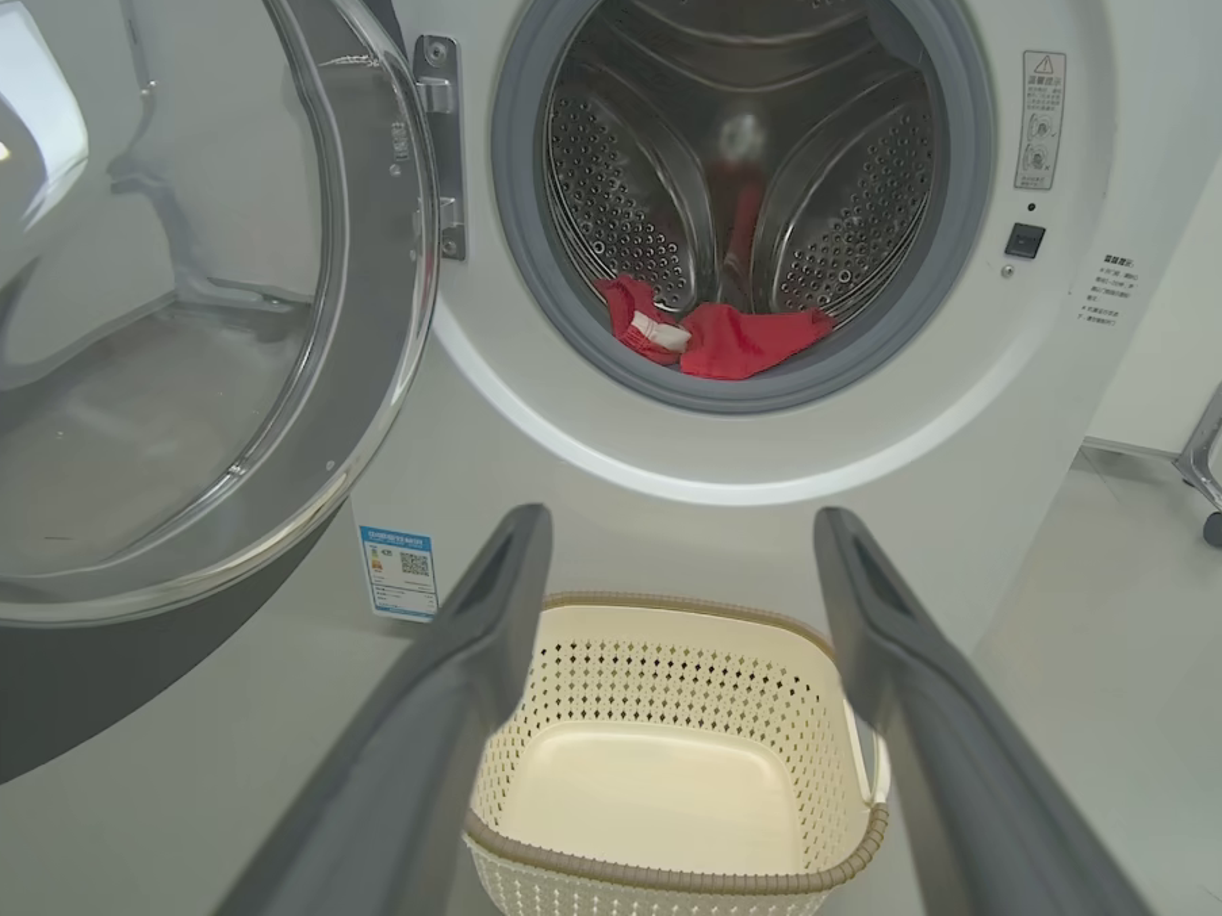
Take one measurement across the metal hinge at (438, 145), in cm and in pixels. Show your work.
Real size ≈ 13.9 cm
Opposite edges: (433, 35), (444, 258)
Size in pixels = √((444 − 433)² + (258 − 35)²) = 223 px
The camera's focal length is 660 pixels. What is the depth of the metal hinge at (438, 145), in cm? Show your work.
Depth = focal length × real size / size in pixels = 660 × 13.9 / 223 = 41.1 cm
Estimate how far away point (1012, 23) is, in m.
0.38
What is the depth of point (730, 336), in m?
0.55
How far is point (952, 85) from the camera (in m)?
0.41
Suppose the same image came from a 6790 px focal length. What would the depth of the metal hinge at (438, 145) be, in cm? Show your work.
Depth = focal length × real size / size in pixels = 6790 × 13.9 / 223 = 423.2 cm
